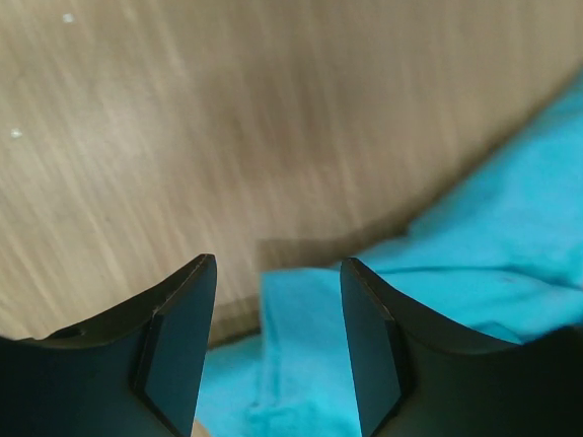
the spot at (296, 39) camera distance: 19.6 cm
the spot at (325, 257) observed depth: 23.8 cm
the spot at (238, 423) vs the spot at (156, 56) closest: the spot at (156, 56)
